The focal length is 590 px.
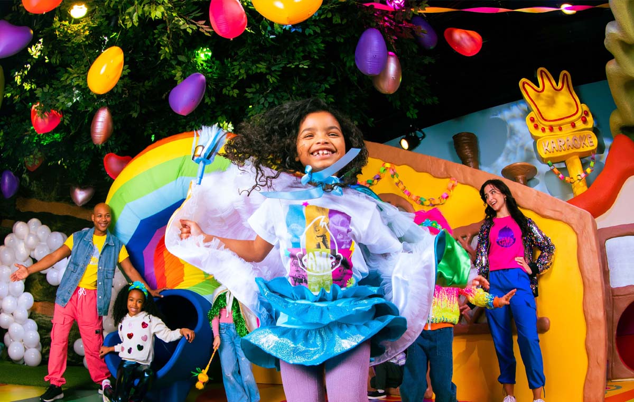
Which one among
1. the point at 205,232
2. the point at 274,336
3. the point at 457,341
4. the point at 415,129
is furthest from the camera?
the point at 415,129

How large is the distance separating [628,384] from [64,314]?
175 inches

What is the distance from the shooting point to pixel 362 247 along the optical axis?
8.13ft

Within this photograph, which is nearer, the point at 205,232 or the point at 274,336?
the point at 274,336

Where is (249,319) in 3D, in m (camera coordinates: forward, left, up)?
(2.69, 0.31, -0.54)

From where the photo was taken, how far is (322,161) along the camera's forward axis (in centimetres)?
243

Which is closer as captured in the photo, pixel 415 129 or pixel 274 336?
pixel 274 336

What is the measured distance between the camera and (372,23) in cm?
499

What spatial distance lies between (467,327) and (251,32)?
2.99 metres

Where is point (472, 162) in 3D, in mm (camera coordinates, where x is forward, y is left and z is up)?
(6281, -1657, 415)

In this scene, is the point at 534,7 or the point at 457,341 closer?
the point at 457,341

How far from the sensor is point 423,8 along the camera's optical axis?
501cm

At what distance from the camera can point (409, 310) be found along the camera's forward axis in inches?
89.4

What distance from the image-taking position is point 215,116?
540 cm

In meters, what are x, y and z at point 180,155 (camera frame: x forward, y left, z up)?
(4.58, 1.06, 0.35)

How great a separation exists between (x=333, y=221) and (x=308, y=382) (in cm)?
63

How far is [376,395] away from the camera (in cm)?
446

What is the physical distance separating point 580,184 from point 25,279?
236 inches

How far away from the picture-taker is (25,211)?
698 cm

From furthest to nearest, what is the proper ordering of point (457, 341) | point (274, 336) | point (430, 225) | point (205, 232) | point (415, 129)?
1. point (415, 129)
2. point (457, 341)
3. point (430, 225)
4. point (205, 232)
5. point (274, 336)

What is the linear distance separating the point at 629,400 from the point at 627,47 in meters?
2.87

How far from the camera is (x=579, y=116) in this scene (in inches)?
222

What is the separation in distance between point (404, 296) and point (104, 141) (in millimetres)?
3795
